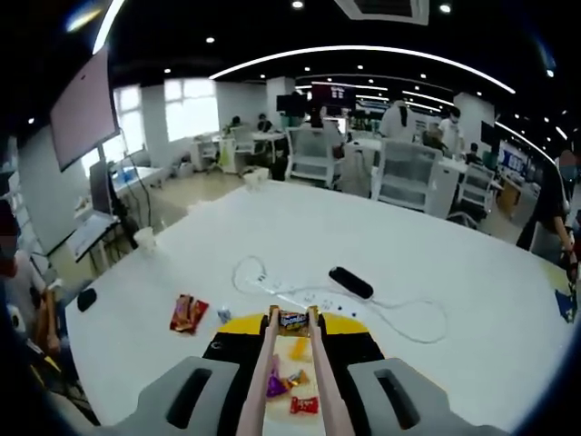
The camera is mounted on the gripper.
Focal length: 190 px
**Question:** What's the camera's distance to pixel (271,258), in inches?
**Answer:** Depth: 20.1 in.

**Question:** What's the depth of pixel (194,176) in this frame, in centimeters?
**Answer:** I'd say 389.2 cm.

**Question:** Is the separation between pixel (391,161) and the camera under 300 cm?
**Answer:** Yes.

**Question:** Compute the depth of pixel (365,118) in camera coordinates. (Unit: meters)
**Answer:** Roughly 4.960 m.

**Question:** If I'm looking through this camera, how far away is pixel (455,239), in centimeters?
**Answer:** Roughly 53.7 cm.

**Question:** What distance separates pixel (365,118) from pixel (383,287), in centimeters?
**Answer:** Approximately 603.1 cm.

